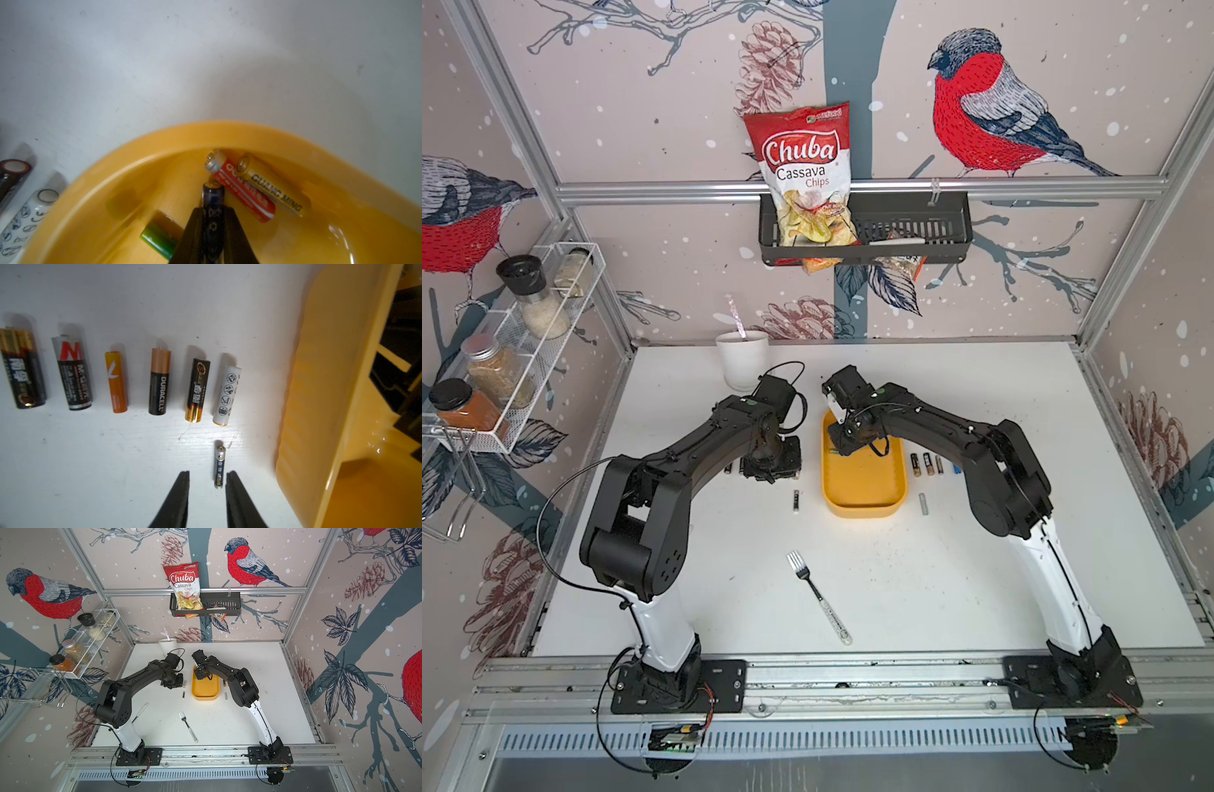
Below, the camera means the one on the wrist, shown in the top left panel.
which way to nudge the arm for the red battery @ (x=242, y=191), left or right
Right.
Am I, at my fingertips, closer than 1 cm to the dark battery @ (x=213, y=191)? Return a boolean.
False
